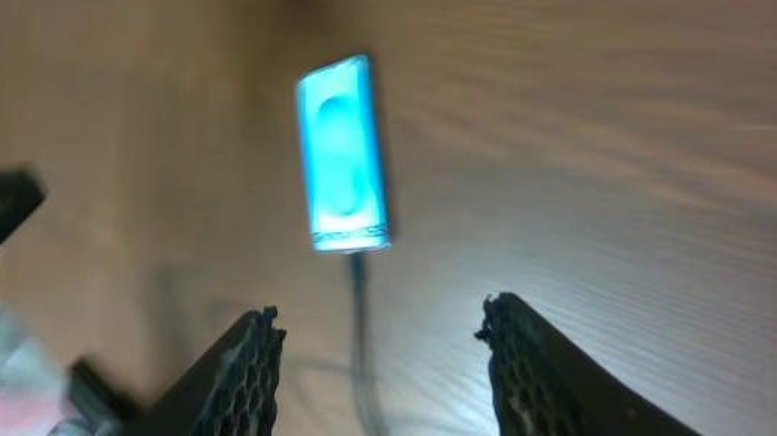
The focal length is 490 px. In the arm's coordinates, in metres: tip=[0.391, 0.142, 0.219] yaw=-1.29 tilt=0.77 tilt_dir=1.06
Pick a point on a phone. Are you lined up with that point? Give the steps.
Phone: pixel (333, 90)
Where the gripper would land, going straight down: (588, 254)
Gap right in the picture ≈ -0.179 m
Gap up in the picture ≈ 0.118 m
Picture right, in the arm's axes = (cos(yaw), sin(yaw)) = (cos(-1.29), sin(-1.29)) = (0.277, -0.961)
Picture up, in the arm's axes = (-sin(yaw), cos(yaw)) = (0.961, 0.277)
Move = gap right × picture right + gap up × picture up = -0.179 × (0.277, -0.961) + 0.118 × (0.961, 0.277) = (0.064, 0.205) m
Goal = tip + move = (0.391, 0.142) + (0.064, 0.205) = (0.455, 0.347) m
Distance to move = √(0.064² + 0.205²) = 0.215 m
Lined up (within 0.02 m)? 0.215 ≥ 0.02, so no
